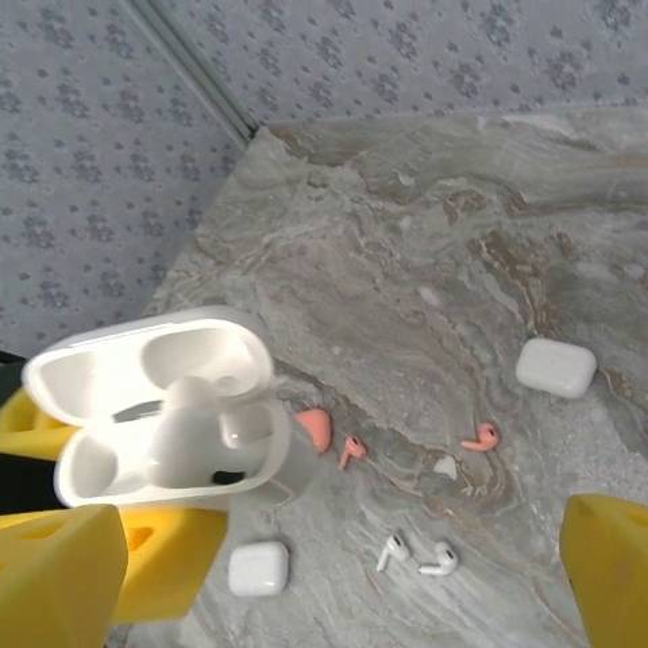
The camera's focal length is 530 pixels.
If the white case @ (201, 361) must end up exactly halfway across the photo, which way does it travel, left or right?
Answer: right
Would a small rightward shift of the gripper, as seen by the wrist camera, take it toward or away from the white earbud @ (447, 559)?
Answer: toward
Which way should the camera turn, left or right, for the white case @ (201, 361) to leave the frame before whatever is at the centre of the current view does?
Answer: right
